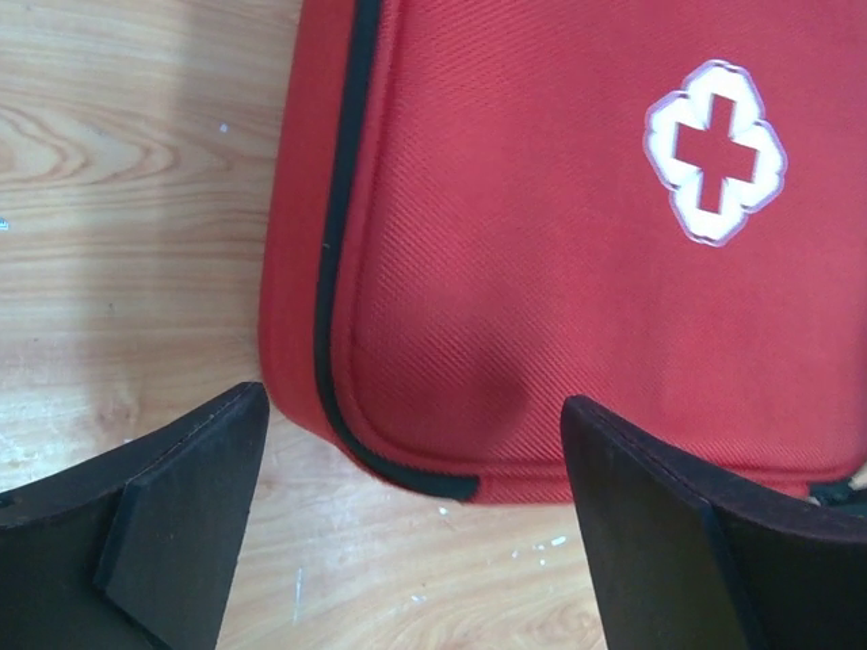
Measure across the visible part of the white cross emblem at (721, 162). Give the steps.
Physical size ≈ 5.0 cm
Endpoints: (684, 85), (747, 216)
Size in pixels = sqrt((747 - 684)^2 + (216 - 85)^2) = 145 px
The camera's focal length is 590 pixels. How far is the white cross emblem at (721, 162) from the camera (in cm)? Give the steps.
Distance = focal length * physical size / size in pixels = 590 * 5.0 / 145 = 20.3 cm
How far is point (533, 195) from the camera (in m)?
0.163
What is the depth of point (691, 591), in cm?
7.8
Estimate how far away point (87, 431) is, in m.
0.201
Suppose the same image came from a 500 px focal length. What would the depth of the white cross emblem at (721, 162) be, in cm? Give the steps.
Distance = focal length * physical size / size in pixels = 500 * 5.0 / 145 = 17.2 cm
